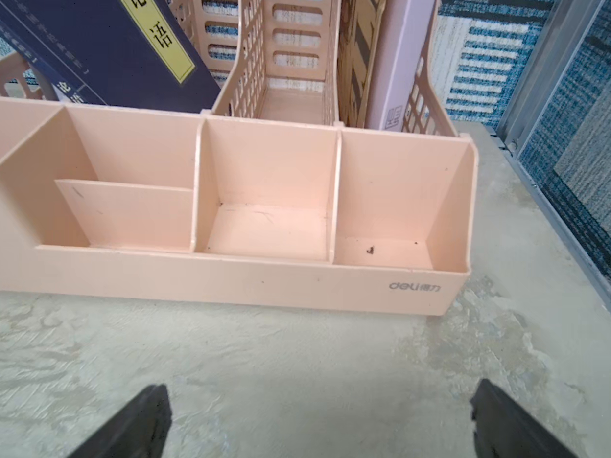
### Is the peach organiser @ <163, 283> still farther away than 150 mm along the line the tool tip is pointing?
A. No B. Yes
A.

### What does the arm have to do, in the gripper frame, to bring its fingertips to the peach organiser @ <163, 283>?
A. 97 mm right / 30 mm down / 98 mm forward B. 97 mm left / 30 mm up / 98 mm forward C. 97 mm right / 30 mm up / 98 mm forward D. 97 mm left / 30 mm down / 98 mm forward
D.

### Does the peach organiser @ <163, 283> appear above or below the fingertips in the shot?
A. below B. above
B.

